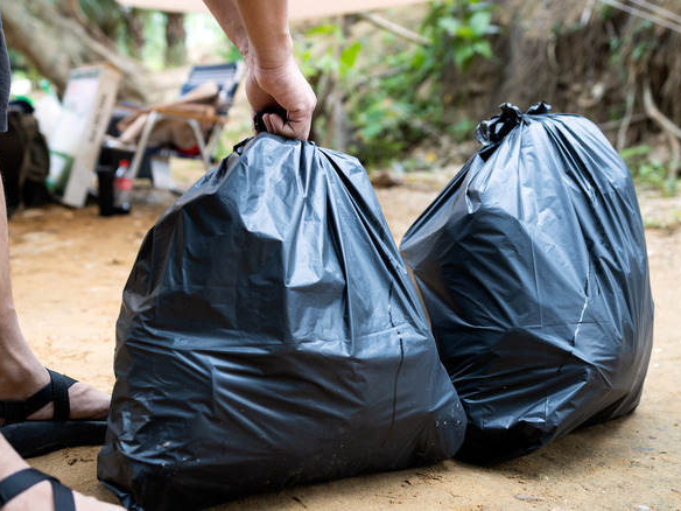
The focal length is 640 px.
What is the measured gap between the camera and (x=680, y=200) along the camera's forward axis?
3953 mm

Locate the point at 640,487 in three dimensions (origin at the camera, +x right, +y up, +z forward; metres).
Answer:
(0.53, -0.41, 1.13)

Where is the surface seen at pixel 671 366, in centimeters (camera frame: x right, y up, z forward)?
(95, -32, 185)

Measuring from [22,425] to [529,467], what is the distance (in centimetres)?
93

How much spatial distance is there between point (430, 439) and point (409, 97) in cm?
690

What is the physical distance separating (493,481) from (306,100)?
743 millimetres

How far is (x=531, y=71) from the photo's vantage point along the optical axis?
6.05m

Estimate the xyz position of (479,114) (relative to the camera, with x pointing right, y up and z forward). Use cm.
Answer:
(147, 149, 678)

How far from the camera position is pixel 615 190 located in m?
1.33

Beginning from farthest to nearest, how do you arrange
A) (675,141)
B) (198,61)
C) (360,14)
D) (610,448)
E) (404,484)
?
1. (198,61)
2. (360,14)
3. (675,141)
4. (610,448)
5. (404,484)

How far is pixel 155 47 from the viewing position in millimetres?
15390

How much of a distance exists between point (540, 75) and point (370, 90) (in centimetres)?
231

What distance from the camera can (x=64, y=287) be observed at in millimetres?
2658

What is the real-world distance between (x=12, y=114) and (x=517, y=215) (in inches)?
154

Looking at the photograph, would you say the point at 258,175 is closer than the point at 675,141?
Yes

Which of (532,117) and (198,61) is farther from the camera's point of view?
(198,61)

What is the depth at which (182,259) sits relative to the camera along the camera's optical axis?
950 mm

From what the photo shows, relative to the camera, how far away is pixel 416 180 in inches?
220

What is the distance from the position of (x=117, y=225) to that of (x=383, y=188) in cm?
212

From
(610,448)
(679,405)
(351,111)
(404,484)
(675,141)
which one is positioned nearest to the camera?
(404,484)

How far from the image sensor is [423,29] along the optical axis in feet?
22.8

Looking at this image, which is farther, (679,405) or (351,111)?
(351,111)

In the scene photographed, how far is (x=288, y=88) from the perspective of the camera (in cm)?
106
